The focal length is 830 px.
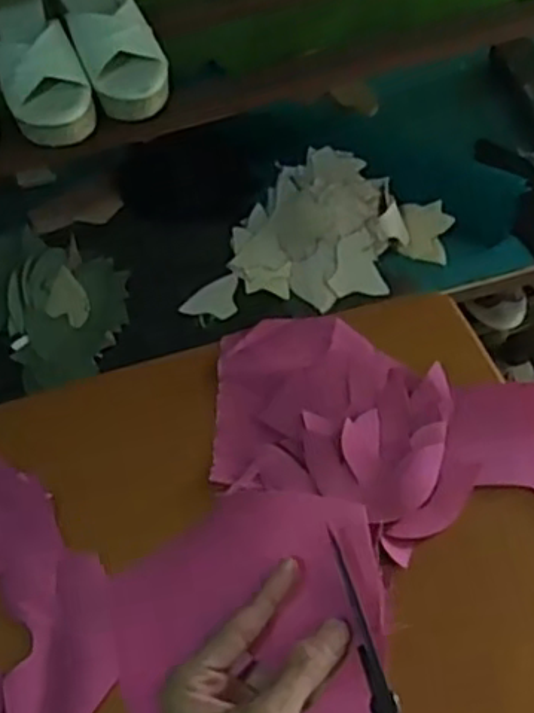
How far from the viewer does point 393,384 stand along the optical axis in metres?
0.841

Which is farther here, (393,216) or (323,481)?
(393,216)

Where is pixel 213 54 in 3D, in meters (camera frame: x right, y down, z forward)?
(-0.080, -0.435, 1.264)

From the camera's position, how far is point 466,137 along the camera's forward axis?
1.185 meters

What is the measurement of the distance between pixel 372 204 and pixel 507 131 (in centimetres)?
25.5

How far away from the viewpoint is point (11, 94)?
33.28 inches

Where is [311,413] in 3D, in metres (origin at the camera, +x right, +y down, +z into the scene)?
(0.044, 0.057, 0.833)

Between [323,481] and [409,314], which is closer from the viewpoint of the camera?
[323,481]

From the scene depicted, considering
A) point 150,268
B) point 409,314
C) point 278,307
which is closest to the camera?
point 409,314

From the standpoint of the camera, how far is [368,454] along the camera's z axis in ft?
2.628

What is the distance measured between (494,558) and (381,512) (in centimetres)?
10.6

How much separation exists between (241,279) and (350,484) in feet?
1.189

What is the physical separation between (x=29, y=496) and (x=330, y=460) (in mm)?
298

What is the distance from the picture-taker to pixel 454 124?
1194mm

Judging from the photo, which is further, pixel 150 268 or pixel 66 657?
pixel 150 268

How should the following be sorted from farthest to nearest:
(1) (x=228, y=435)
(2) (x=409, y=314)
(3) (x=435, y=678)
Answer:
(2) (x=409, y=314) > (1) (x=228, y=435) > (3) (x=435, y=678)

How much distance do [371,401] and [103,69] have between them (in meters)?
0.423

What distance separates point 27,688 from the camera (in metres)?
0.695

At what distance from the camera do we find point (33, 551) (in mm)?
775

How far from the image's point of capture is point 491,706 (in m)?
0.660

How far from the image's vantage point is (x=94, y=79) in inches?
33.73

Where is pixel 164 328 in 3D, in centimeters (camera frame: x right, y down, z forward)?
(-14.5, -3.9, 118.0)

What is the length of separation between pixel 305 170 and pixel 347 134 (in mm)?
163
